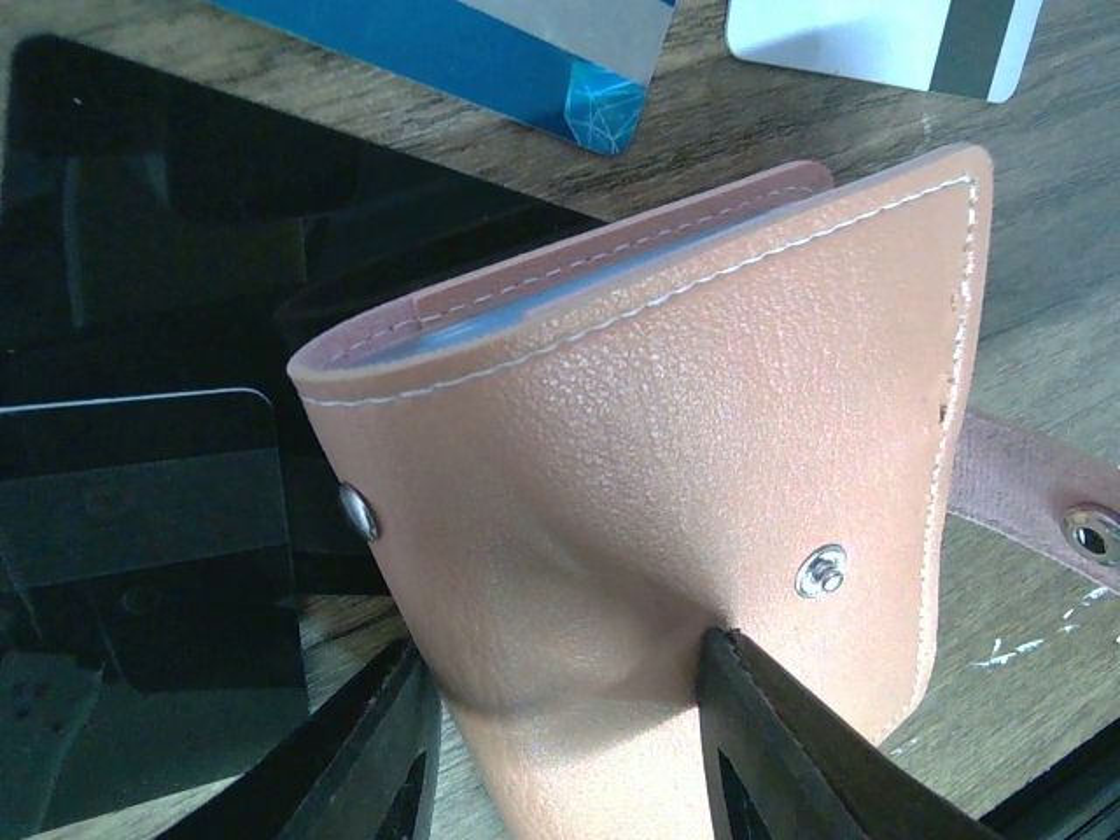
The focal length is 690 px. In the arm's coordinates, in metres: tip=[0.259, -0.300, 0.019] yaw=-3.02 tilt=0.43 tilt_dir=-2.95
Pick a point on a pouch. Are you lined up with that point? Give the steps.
Pouch: at (700, 454)
Where the gripper would land: (571, 675)
Error right in the picture ≈ 0.011 m
Error up in the picture ≈ 0.036 m
Picture right, in the arm's axes = (cos(yaw), sin(yaw)) = (cos(-3.02), sin(-3.02)) = (-0.993, -0.121)
Picture up, in the arm's axes = (-sin(yaw), cos(yaw)) = (0.121, -0.993)
Move = error right × picture right + error up × picture up = 0.011 × (-0.993, -0.121) + 0.036 × (0.121, -0.993) = (-0.007, -0.037) m
Target = tip + move = (0.259, -0.300) + (-0.007, -0.037) = (0.252, -0.337) m
Distance to move = √((-0.007)² + (-0.037)²) = 0.038 m
Lined up (within 0.02 m)? 0.038 ≥ 0.02, so no
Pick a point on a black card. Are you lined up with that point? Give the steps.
Black card: at (140, 510)
Where the gripper would land: (571, 675)
Error right in the picture ≈ -0.046 m
Error up in the picture ≈ 0.033 m
Picture right, in the arm's axes = (cos(yaw), sin(yaw)) = (cos(-3.02), sin(-3.02)) = (-0.993, -0.121)
Picture up, in the arm's axes = (-sin(yaw), cos(yaw)) = (0.121, -0.993)
Move = error right × picture right + error up × picture up = -0.046 × (-0.993, -0.121) + 0.033 × (0.121, -0.993) = (0.050, -0.027) m
Target = tip + move = (0.259, -0.300) + (0.050, -0.027) = (0.309, -0.327) m
Distance to move = √(0.050² + (-0.027)²) = 0.057 m
Lined up (within 0.02 m)? 0.057 ≥ 0.02, so no
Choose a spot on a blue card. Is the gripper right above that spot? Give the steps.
Blue card: at (510, 44)
Where the gripper would land: (571, 675)
Error right in the picture ≈ -0.003 m
Error up in the picture ≈ 0.078 m
Picture right, in the arm's axes = (cos(yaw), sin(yaw)) = (cos(-3.02), sin(-3.02)) = (-0.993, -0.121)
Picture up, in the arm's axes = (-sin(yaw), cos(yaw)) = (0.121, -0.993)
Move = error right × picture right + error up × picture up = -0.003 × (-0.993, -0.121) + 0.078 × (0.121, -0.993) = (0.012, -0.077) m
Target = tip + move = (0.259, -0.300) + (0.012, -0.077) = (0.271, -0.377) m
Distance to move = √(0.012² + (-0.077)²) = 0.078 m
Lined up (within 0.02 m)? 0.078 ≥ 0.02, so no
